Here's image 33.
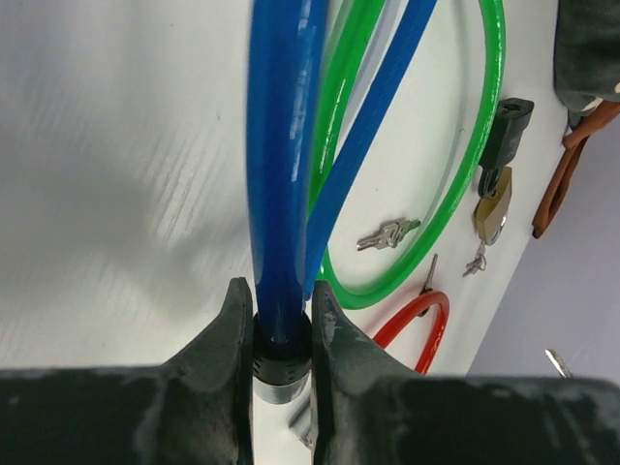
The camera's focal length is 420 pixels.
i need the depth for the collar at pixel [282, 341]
Estimated at 0.111 m.
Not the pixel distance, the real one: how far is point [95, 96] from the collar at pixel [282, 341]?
My estimate is 0.087 m.
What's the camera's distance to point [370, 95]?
Approximately 0.197 m.
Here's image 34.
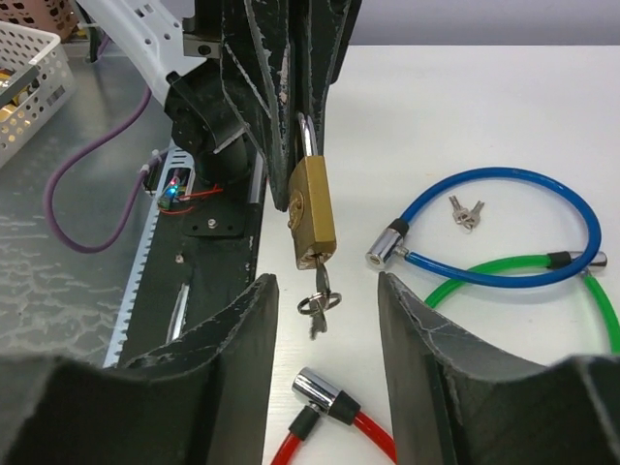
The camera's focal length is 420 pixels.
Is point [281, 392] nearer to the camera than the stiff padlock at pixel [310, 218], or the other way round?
The stiff padlock at pixel [310, 218] is nearer the lens.
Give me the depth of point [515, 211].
Close to 0.481 m.
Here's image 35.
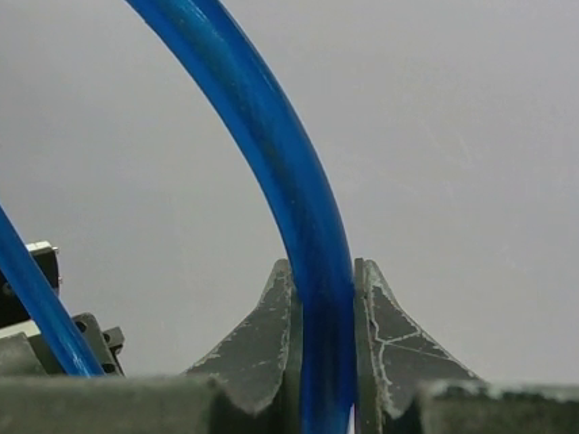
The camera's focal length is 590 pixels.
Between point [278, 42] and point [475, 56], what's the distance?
Approximately 0.237 m.
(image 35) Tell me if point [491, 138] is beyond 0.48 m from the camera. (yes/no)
Yes.
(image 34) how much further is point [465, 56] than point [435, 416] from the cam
Roughly 0.591 m.
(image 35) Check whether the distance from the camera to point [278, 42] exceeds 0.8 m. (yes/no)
No.
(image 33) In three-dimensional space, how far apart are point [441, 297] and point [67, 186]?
Looks like 0.353 m.
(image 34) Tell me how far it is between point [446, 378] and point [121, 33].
Estimated: 0.445 m.
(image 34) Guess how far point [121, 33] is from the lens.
Approximately 0.401 m.
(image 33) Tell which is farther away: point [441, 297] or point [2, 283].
Point [441, 297] is further.
